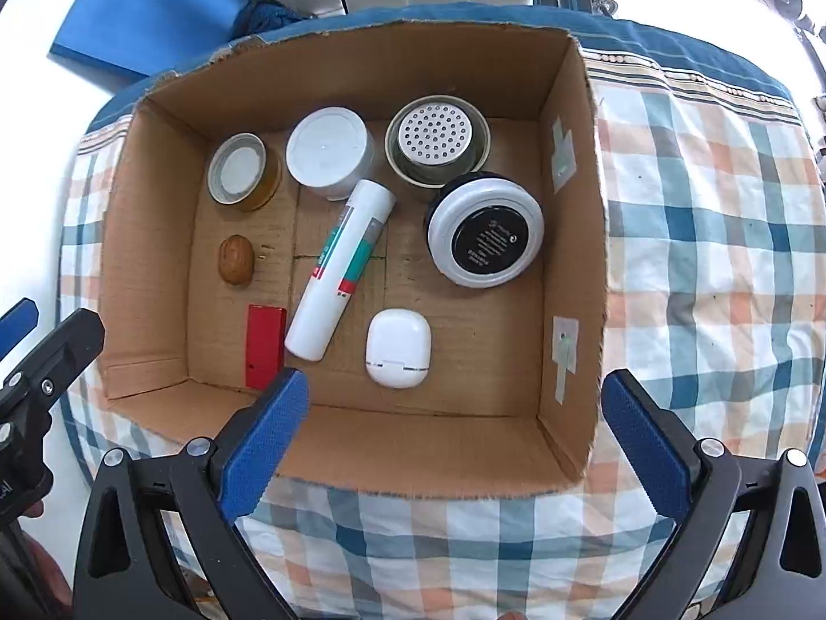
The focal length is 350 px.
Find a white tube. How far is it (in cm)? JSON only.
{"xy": [342, 271], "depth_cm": 21.5}
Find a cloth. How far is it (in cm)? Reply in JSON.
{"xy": [709, 237], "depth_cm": 22.9}
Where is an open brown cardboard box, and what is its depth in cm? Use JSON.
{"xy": [571, 237], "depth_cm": 18.1}
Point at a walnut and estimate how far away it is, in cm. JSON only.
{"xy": [235, 259], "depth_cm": 21.9}
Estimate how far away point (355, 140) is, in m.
0.215
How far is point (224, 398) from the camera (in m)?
0.212
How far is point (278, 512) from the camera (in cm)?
22.3
